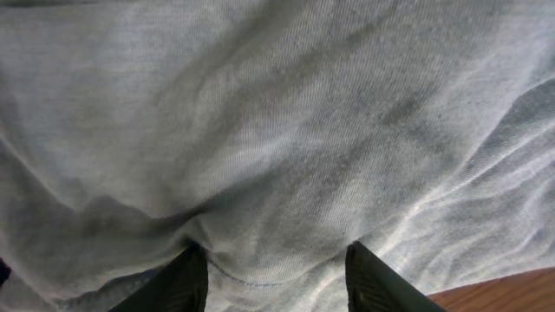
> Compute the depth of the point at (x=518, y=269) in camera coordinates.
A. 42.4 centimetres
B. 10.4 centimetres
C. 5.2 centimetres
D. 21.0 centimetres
B
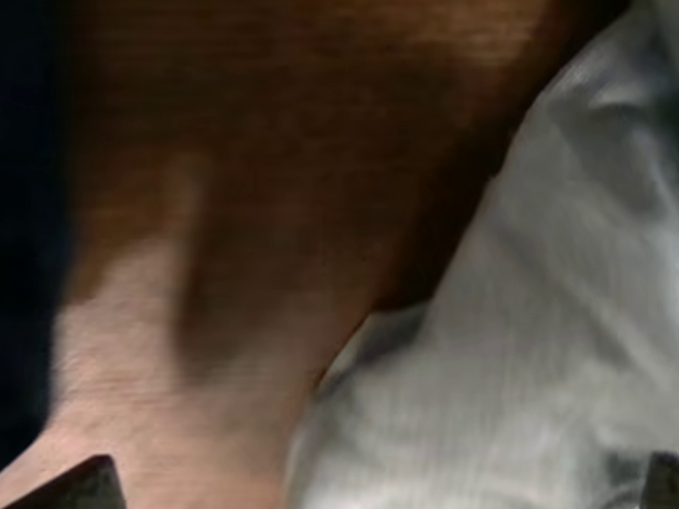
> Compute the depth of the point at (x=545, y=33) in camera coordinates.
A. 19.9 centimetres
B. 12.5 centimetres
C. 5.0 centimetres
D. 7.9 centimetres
D
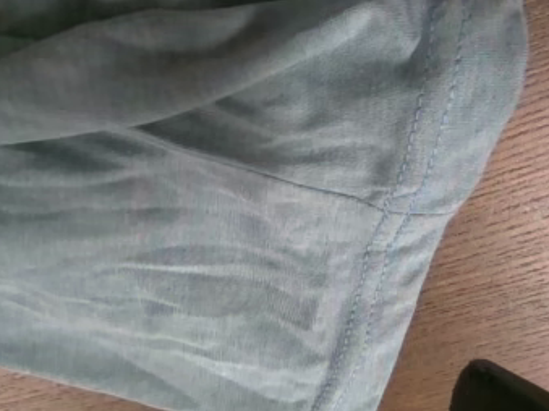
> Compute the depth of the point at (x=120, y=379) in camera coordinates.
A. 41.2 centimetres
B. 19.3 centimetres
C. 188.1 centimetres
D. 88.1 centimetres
B
